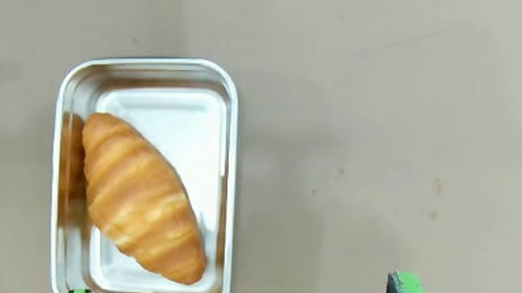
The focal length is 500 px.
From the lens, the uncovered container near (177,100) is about 0.38 metres away.
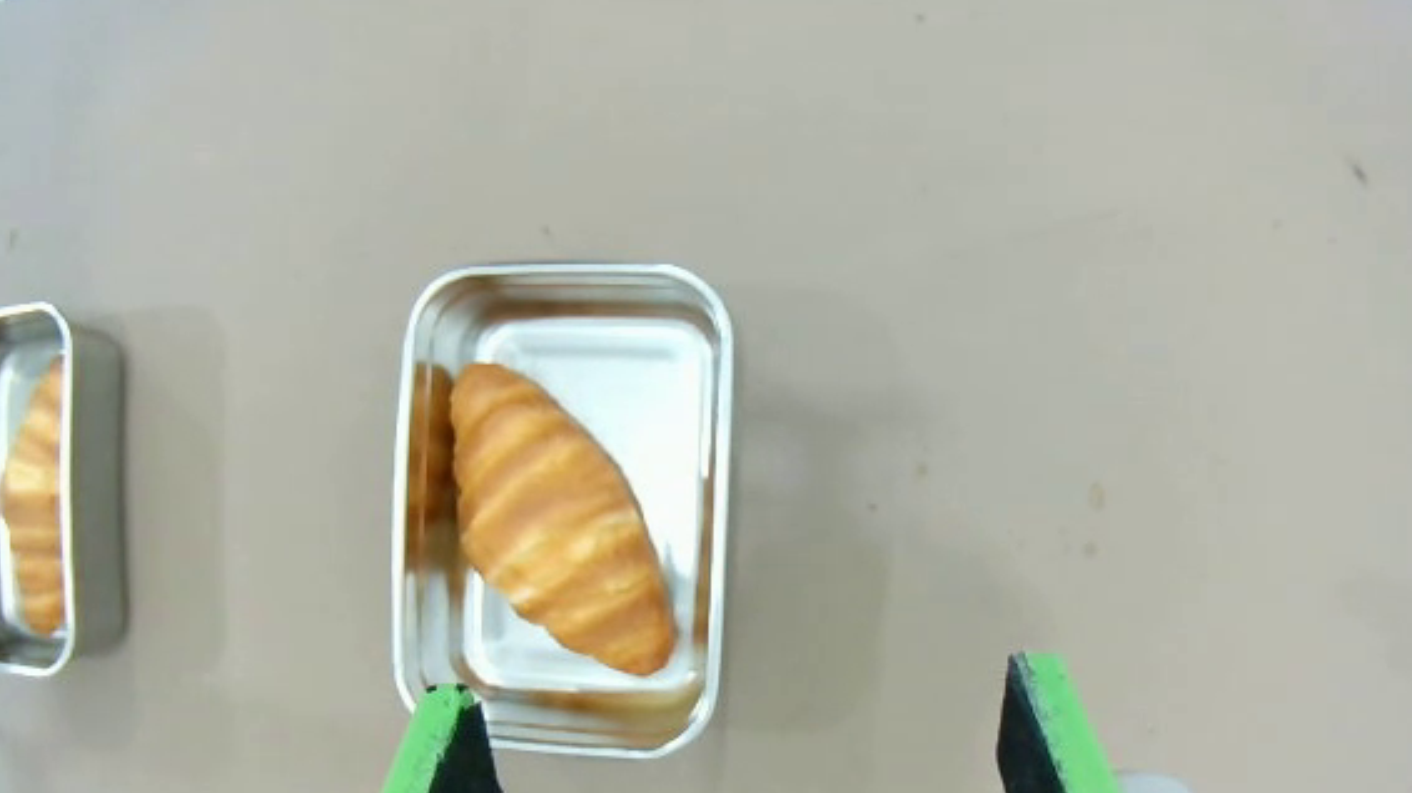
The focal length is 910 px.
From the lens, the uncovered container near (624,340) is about 0.38 metres away.
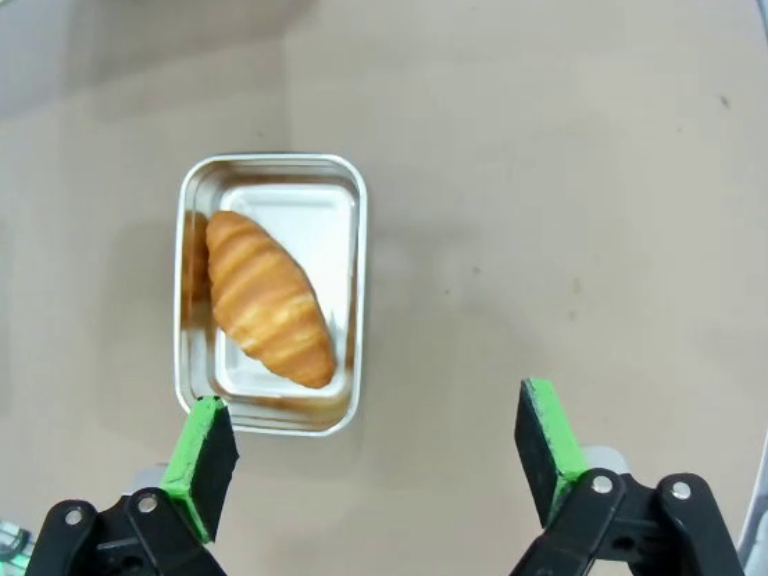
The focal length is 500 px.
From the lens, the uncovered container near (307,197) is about 0.37 metres away.
